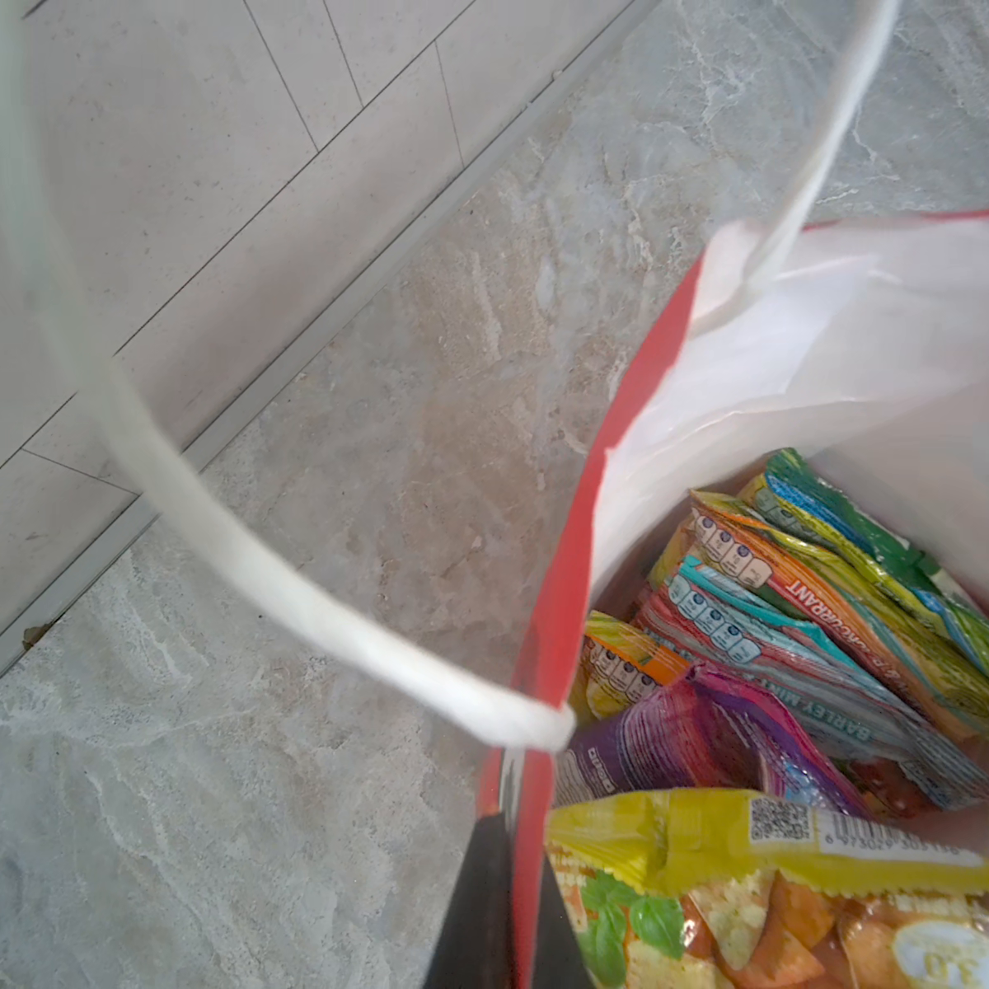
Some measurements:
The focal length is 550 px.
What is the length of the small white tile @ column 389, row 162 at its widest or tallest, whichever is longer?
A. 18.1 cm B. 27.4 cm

B

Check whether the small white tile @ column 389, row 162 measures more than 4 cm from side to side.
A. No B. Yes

B

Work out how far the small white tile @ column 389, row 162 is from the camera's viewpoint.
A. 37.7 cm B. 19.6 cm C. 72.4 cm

A

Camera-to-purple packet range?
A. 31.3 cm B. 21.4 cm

B

